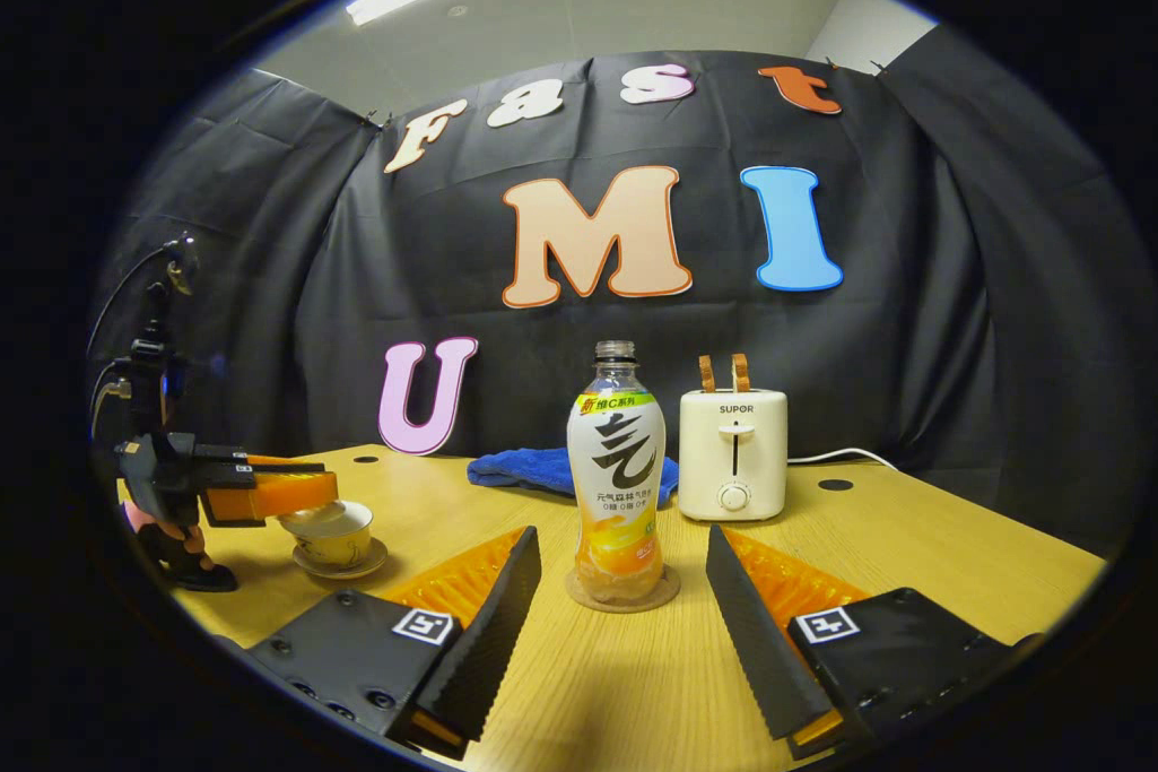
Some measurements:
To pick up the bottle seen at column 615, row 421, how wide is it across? approximately 5.8 centimeters
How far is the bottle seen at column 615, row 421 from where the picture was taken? approximately 21.3 centimeters
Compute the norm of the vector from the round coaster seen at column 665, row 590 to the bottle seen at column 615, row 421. approximately 17.6 centimeters
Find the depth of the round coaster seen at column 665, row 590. approximately 24.9 centimeters
